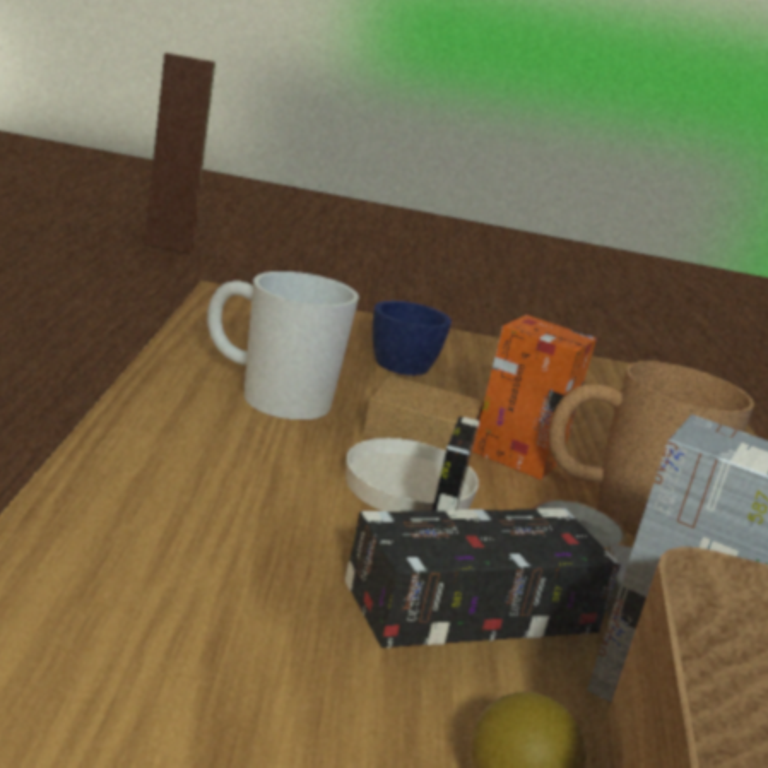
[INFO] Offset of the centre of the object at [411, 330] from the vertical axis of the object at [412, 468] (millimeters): 216
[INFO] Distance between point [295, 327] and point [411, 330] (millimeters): 149
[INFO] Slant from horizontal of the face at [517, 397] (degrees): 90
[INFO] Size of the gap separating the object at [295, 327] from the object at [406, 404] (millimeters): 31
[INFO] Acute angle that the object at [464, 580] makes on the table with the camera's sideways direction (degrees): 21
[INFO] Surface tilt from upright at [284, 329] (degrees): 3
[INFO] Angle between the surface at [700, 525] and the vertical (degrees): 0
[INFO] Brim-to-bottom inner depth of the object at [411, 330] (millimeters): 43
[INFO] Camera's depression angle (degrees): 21
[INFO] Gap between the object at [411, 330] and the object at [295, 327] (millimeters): 77
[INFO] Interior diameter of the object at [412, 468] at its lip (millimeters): 80
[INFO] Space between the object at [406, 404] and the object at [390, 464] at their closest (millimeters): 9
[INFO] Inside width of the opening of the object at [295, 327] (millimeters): 66
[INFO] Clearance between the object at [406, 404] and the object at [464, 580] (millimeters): 122
